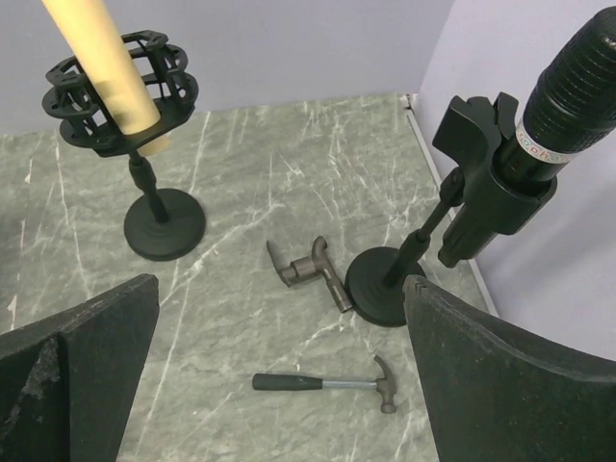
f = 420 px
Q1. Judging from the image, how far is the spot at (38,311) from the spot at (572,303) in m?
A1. Straight line: 0.631 m.

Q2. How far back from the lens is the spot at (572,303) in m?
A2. The depth is 0.467 m.

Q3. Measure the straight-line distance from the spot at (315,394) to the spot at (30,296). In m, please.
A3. About 0.379 m, straight-line.

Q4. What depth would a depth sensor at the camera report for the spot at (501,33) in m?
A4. Looks like 0.512 m.

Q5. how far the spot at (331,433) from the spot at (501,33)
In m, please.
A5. I'd say 0.517 m.

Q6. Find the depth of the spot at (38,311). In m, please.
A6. 0.510 m.

